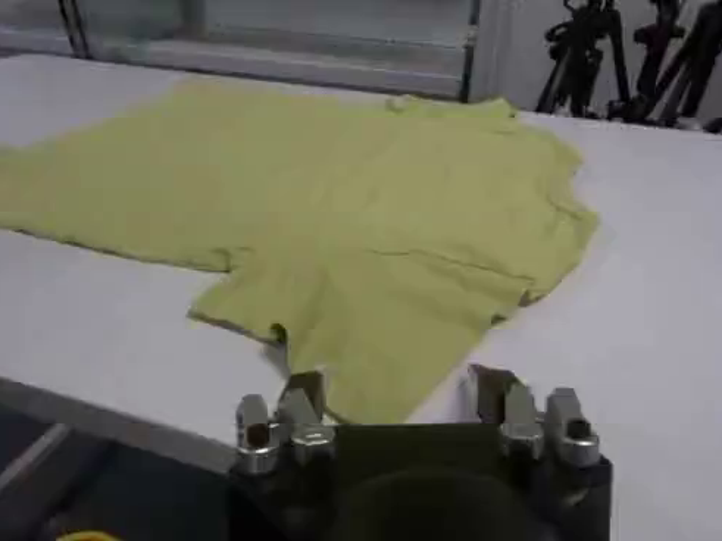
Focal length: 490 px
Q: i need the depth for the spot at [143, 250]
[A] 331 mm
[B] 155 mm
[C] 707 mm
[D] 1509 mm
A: [A]
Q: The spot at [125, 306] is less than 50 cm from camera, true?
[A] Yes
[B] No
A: [A]
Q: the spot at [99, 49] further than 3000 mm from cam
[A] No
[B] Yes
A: [A]
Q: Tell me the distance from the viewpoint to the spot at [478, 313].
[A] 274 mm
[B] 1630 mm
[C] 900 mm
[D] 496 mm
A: [A]
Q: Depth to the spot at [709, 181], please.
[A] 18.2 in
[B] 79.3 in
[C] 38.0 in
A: [A]
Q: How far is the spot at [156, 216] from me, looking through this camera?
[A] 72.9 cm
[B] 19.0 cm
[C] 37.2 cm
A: [C]
